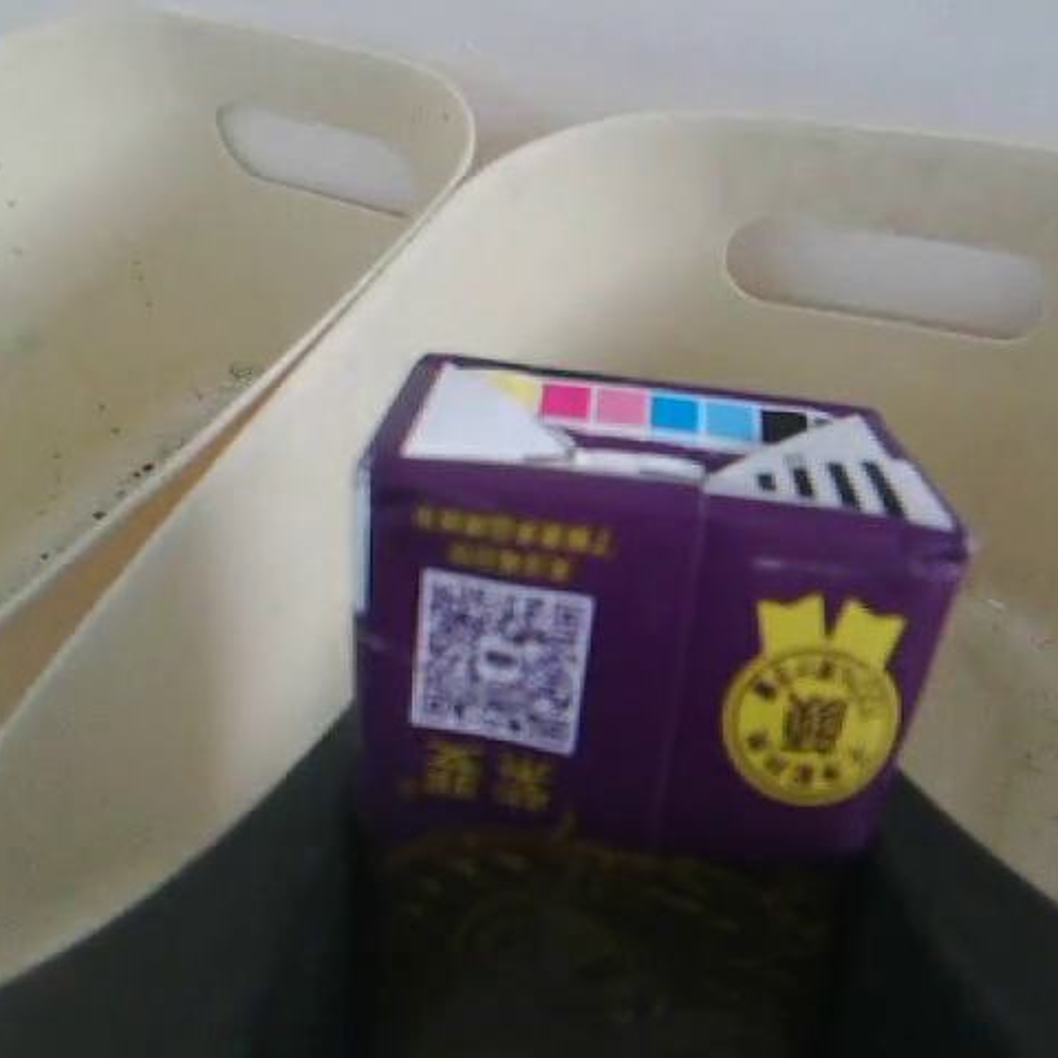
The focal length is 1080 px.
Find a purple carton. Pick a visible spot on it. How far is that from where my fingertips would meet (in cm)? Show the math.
Where the fingertips would meet: pixel (595, 770), depth ≈ 12.0 cm
Purple carton: pixel (655, 607), depth ≈ 7.4 cm
Forward = object depth - fingertip depth = 7.4 - 12.0 = -4.6 cm
Right of the fingertips ≈ 0.4 cm
Down from the fingertips ≈ -2.3 cm
Straight-line distance = sqrt(forward^2 + right^2 + down^2) = sqrt((-4.6)^2 + 0.4^2 + (-2.3)^2) = 5.2 cm
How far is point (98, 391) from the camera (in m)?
0.376
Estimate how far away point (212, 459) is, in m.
0.206
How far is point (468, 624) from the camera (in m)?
0.076
